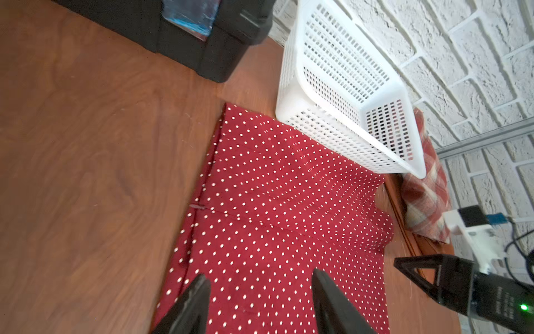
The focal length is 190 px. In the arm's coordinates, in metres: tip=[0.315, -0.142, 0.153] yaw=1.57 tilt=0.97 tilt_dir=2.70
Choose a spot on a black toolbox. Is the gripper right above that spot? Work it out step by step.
Black toolbox: pixel (243, 20)
Where the gripper would land: (197, 262)
Error right in the image ≈ -0.007 m, after correcting for the viewing angle (in raw pixels, the point is right of the landing spot)
Error up in the image ≈ 0.218 m
Image right, in the arm's axes = (cos(yaw), sin(yaw)) = (cos(1.57), sin(1.57)) = (0.001, 1.000)
Image up, in the arm's axes = (-sin(yaw), cos(yaw)) = (-1.000, 0.001)
Move = error right × image right + error up × image up = -0.007 × (0.001, 1.000) + 0.218 × (-1.000, 0.001) = (-0.218, -0.007) m
Goal = tip + move = (0.315, -0.142) + (-0.218, -0.007) = (0.097, -0.149) m
Length of the move = √((-0.218)² + (-0.007)²) = 0.218 m
Lined up (within 0.02 m)? 0.218 ≥ 0.02, so no
